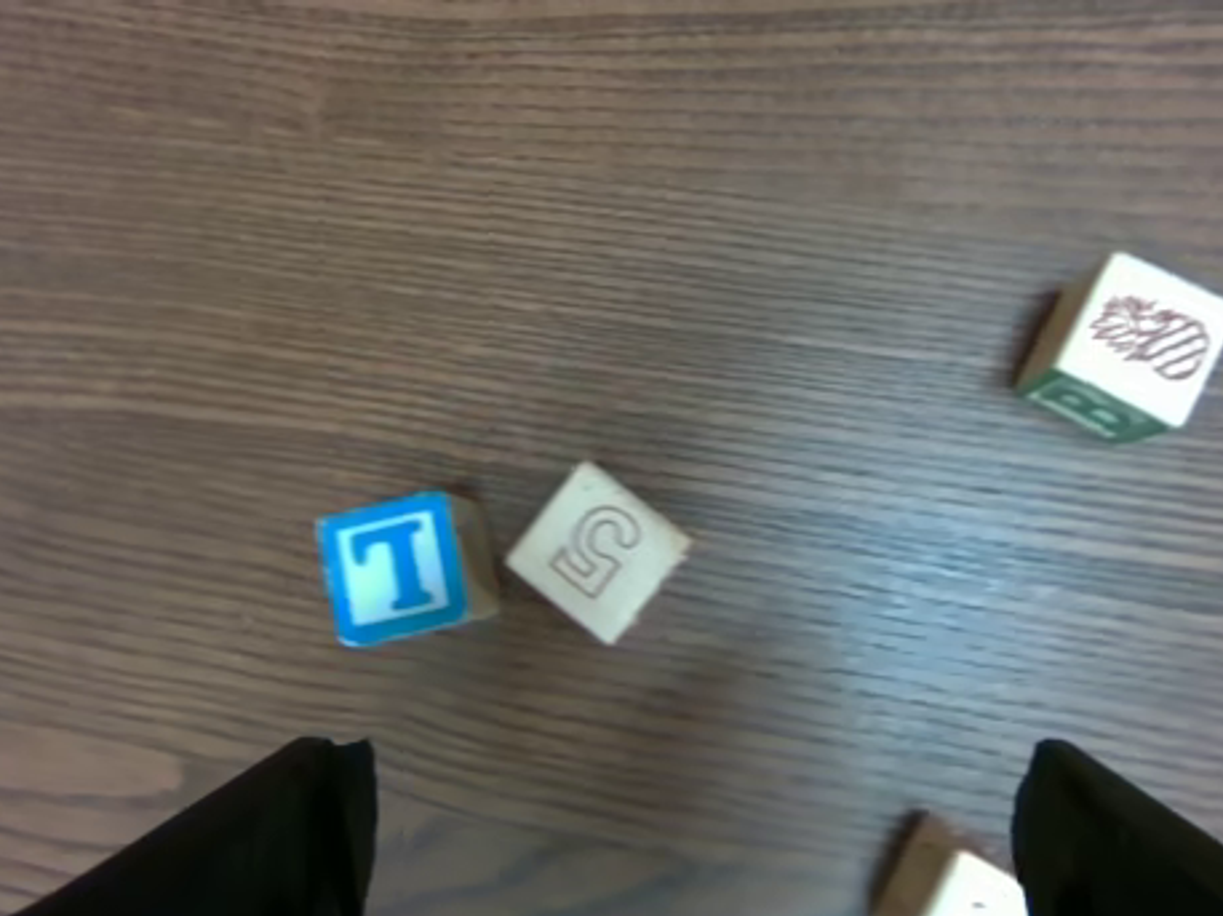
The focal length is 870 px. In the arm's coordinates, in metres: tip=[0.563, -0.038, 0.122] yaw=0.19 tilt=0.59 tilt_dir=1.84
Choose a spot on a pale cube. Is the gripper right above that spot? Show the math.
Pale cube: pixel (957, 903)
Going straight down, the gripper lands at: (683, 681)
Offset right in the image ≈ 0.061 m
Offset up in the image ≈ -0.044 m
Image right, in the arm's axes = (cos(yaw), sin(yaw)) = (cos(0.19), sin(0.19)) = (0.982, 0.189)
Image up, in the arm's axes = (-sin(yaw), cos(yaw)) = (-0.189, 0.982)
Move = offset right × image right + offset up × image up = 0.061 × (0.982, 0.189) + (-0.044) × (-0.189, 0.982) = (0.068, -0.032) m
Target = tip + move = (0.563, -0.038) + (0.068, -0.032) = (0.631, -0.070) m
Distance to move = √(0.068² + (-0.032)²) = 0.075 m
Lined up (within 0.02 m)? 0.075 ≥ 0.02, so no
